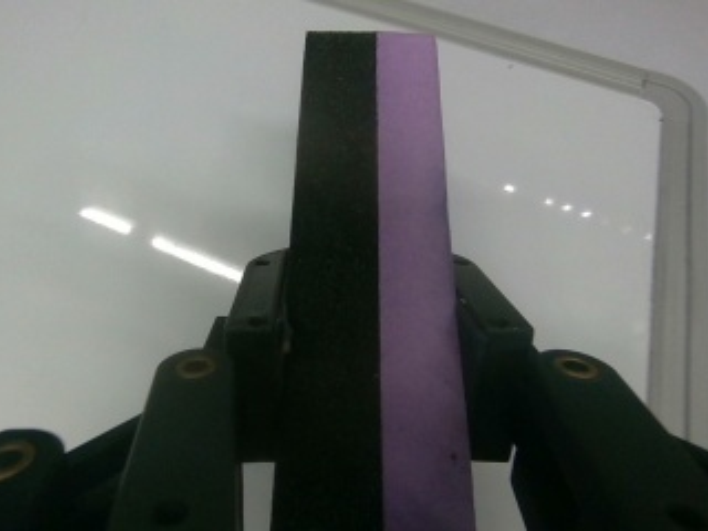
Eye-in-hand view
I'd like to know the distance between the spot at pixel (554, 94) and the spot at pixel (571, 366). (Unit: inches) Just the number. 6.6
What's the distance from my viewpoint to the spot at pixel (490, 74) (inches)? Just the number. 8.2
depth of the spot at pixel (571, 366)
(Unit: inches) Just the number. 2.9
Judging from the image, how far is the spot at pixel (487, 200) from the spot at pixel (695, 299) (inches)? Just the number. 3.0
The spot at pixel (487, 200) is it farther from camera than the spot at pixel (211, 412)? yes
